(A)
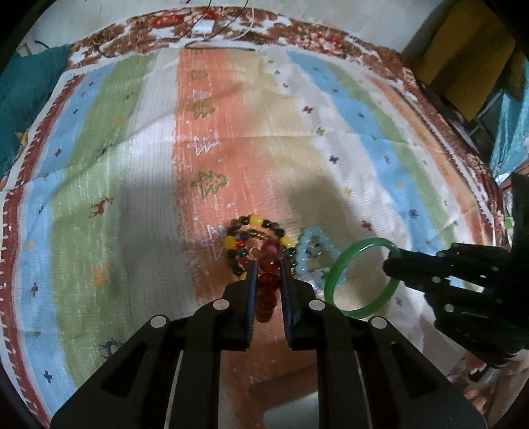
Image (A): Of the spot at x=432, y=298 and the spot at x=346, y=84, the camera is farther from the spot at x=346, y=84.
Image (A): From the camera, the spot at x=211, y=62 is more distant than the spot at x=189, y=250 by 154 mm.
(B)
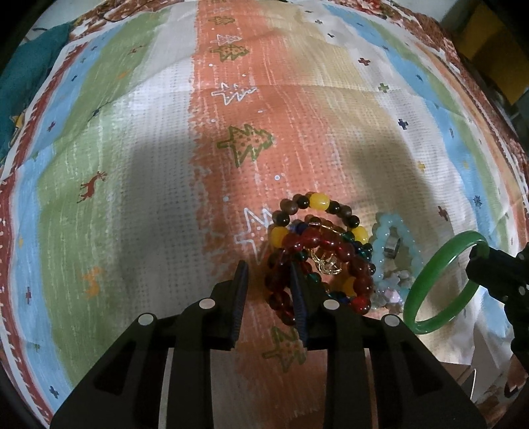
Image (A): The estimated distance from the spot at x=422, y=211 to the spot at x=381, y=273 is 194 mm.
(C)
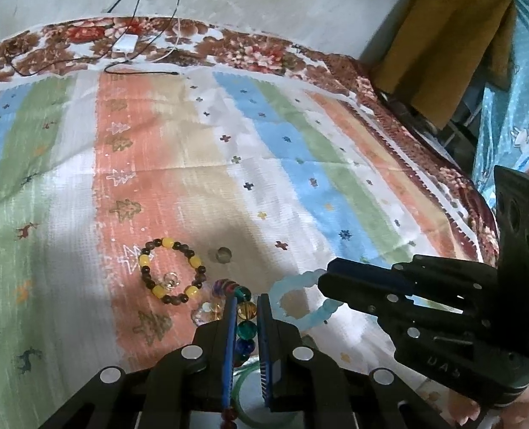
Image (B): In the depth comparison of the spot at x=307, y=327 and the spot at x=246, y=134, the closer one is the spot at x=307, y=327.
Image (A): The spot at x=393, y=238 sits 257 mm from the camera.
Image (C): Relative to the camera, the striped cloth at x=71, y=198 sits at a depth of 275 mm.
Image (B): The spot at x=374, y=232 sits 143 mm from the camera.
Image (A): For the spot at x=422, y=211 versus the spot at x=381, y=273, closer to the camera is the spot at x=381, y=273.
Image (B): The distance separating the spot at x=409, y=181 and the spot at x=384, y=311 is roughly 124 mm.
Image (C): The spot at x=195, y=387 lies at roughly 61 mm from the camera.
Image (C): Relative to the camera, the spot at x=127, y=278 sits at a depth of 247 mm.
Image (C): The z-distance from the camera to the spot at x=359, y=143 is 731 mm.
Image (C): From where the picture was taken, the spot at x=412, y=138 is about 1017 mm away.
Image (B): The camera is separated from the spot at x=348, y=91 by 184 mm.
